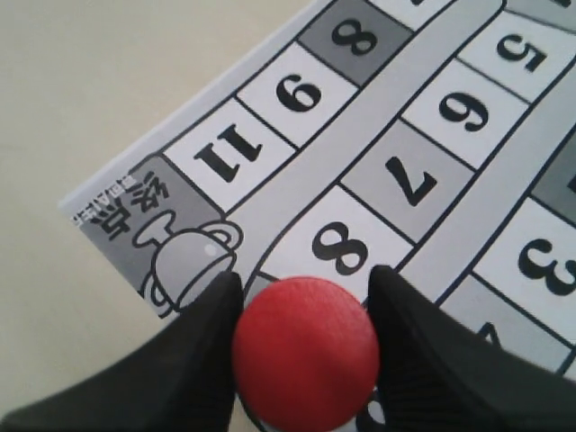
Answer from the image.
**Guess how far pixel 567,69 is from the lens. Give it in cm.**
Approx. 21.6 cm.

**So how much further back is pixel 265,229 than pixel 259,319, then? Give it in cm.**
Approx. 8.6 cm.

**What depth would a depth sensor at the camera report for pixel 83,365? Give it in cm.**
Approx. 17.0 cm.

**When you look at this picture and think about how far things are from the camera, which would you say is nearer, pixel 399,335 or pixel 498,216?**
Pixel 399,335.

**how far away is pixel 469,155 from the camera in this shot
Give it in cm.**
Approx. 20.0 cm.

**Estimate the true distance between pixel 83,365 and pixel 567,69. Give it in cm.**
Approx. 25.2 cm.

